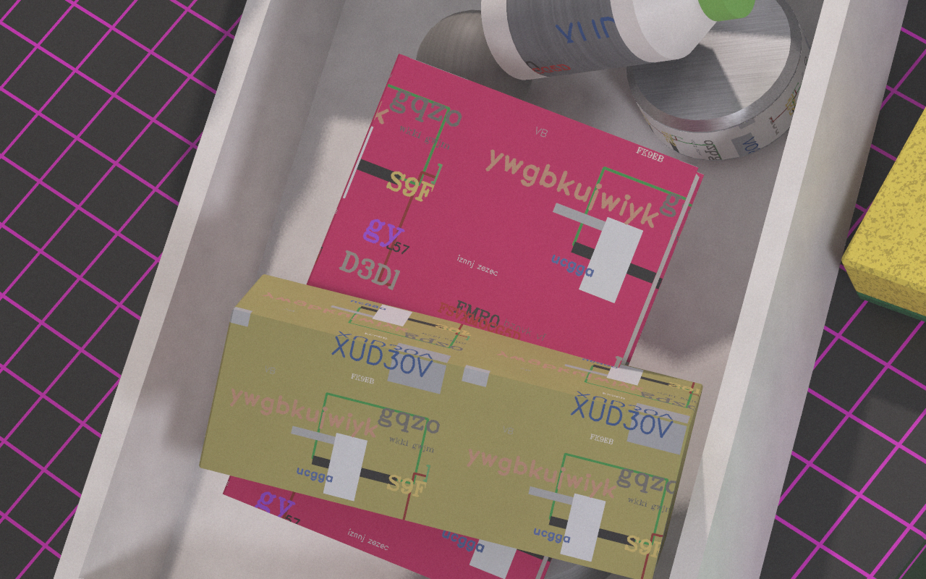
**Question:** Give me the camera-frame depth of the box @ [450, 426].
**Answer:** 176 cm.

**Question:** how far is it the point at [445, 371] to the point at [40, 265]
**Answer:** 35 cm.

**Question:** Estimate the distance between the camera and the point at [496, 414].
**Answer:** 176 cm.

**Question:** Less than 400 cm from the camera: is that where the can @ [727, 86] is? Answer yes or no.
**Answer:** Yes.

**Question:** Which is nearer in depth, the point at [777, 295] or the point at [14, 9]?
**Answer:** The point at [777, 295].

